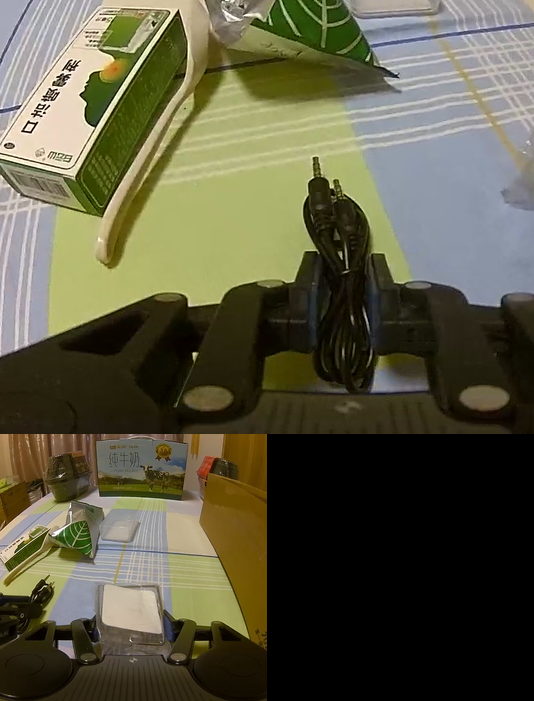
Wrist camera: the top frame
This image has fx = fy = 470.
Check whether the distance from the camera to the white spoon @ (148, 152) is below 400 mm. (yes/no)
Yes
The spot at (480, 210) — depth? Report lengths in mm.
Around 185 mm
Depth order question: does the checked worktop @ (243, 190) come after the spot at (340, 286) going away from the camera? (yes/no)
Yes
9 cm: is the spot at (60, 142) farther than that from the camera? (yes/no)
Yes
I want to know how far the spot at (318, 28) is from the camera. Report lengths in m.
Around 0.215 m
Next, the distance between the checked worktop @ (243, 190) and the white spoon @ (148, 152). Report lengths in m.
Around 0.049 m
